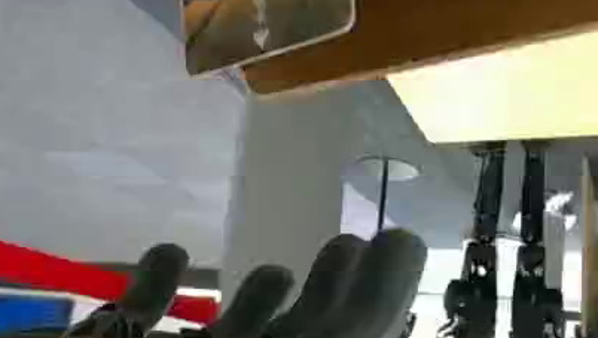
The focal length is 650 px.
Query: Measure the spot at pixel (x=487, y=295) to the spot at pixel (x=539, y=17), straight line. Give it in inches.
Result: Best guess: 76.4in.
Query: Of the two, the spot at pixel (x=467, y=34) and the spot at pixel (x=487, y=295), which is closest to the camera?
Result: The spot at pixel (x=467, y=34), it seems.
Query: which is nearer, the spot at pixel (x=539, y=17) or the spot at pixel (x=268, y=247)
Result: Pretty sure it's the spot at pixel (x=539, y=17).
